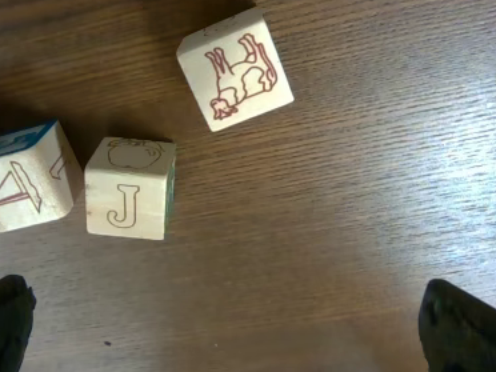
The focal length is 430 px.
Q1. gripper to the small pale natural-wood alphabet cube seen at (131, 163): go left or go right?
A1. left

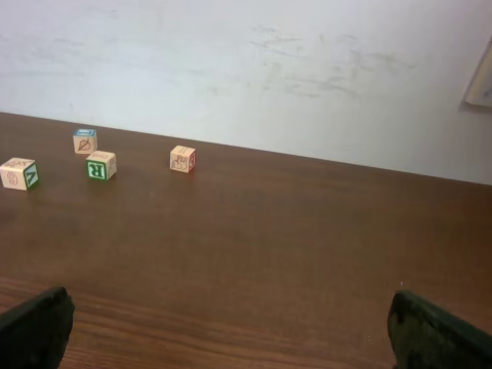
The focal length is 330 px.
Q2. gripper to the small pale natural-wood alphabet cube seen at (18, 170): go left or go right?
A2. left

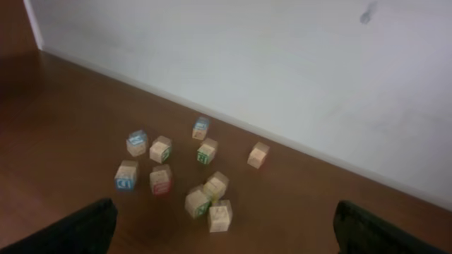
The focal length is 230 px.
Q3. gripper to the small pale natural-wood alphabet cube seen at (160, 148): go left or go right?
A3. left

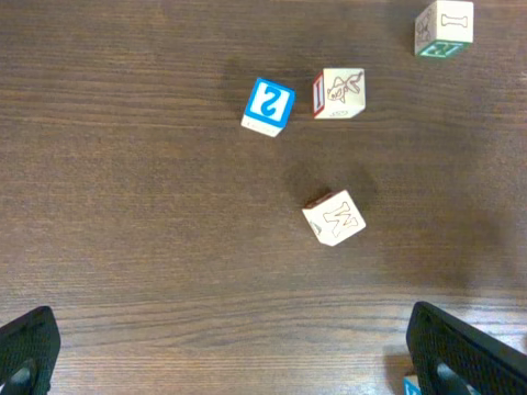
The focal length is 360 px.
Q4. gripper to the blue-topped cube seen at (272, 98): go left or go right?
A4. right

